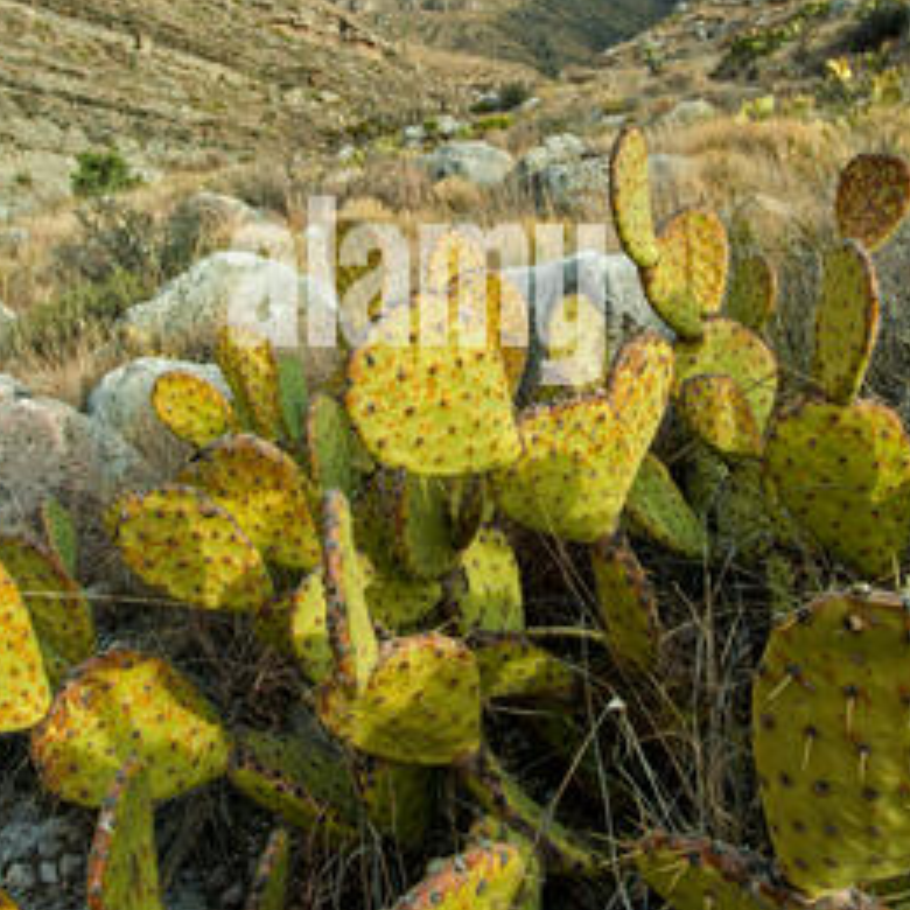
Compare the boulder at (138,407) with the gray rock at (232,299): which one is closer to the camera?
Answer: The boulder is nearer the lens.
